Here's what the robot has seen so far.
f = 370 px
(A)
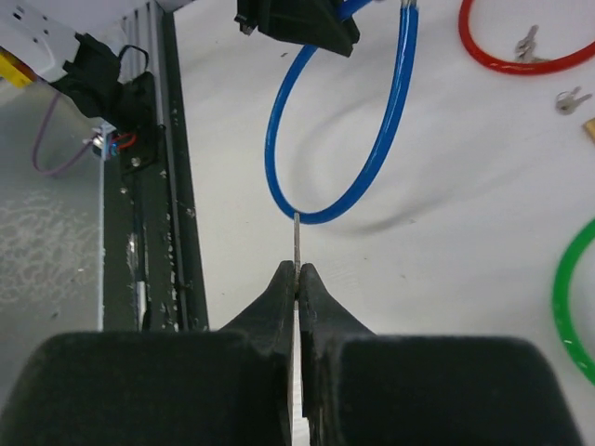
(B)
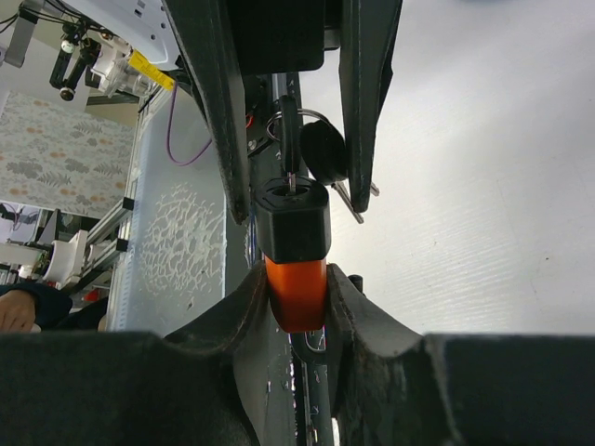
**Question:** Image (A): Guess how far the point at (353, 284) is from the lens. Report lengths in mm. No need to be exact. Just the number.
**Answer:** 399

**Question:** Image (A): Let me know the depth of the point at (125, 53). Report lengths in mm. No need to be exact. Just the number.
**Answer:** 703

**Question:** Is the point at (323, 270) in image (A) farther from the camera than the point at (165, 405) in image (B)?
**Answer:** Yes

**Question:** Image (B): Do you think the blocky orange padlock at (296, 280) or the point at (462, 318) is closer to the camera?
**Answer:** blocky orange padlock at (296, 280)

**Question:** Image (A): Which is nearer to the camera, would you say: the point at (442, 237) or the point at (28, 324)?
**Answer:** point at (442, 237)

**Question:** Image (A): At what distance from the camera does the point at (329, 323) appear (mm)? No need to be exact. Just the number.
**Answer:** 85

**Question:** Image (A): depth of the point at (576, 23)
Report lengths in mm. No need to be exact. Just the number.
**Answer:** 405

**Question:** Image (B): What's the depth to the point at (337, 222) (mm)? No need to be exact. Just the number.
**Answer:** 390

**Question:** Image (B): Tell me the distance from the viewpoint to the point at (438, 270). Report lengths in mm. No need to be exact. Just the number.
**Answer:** 297

